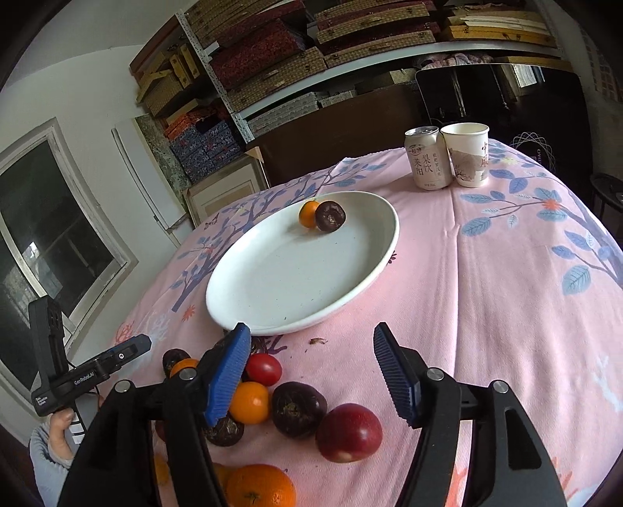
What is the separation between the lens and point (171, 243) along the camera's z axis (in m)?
1.372

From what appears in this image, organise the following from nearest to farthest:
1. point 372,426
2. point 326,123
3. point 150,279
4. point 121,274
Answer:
point 372,426, point 326,123, point 121,274, point 150,279

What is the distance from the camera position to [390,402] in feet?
0.464

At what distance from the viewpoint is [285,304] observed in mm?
257

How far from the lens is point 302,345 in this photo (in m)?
0.214

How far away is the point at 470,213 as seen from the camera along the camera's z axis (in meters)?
0.239

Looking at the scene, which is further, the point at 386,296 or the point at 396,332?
the point at 386,296

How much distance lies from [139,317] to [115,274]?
3.435 ft

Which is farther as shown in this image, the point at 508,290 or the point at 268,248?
the point at 268,248

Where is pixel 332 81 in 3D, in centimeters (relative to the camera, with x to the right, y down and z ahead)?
(10.1, -95.1, 97.1)

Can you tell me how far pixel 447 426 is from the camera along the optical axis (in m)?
0.045

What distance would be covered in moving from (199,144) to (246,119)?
1.352ft

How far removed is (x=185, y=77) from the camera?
973 mm

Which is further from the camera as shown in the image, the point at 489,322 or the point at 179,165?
the point at 179,165

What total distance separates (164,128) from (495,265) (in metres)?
1.897

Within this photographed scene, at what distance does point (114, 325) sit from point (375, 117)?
1673 millimetres

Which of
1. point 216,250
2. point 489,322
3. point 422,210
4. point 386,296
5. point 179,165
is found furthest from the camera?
point 179,165

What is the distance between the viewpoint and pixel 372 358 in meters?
0.176

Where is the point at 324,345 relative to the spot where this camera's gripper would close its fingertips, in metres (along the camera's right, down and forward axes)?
(0.009, 0.034, 0.076)

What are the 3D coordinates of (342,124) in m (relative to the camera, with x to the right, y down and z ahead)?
(0.135, -0.658, 0.976)

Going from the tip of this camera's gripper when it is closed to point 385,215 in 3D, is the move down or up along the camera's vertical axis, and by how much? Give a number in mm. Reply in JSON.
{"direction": "up", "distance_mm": 96}

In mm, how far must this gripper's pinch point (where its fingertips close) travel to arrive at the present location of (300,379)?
84

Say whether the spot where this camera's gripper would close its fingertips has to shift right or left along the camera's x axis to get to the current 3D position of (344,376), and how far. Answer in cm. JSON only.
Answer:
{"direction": "right", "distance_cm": 2.4}

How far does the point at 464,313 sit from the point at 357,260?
13.2 centimetres

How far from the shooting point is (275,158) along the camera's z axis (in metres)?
1.164

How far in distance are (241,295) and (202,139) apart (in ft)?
4.649

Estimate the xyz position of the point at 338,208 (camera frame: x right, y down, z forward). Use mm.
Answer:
(35, -79, 320)
